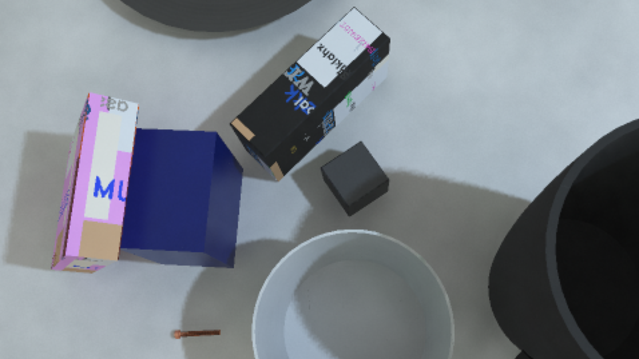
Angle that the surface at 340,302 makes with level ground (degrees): 0 degrees
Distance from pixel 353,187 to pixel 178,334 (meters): 0.121 meters
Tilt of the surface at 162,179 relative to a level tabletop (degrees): 0 degrees
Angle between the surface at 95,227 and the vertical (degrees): 58 degrees
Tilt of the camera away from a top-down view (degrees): 16 degrees
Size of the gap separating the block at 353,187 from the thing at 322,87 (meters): 0.017 meters
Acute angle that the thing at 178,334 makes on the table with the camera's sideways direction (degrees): 2 degrees
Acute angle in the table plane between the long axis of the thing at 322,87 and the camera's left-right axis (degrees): 45 degrees
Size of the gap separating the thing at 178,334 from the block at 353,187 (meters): 0.092 meters
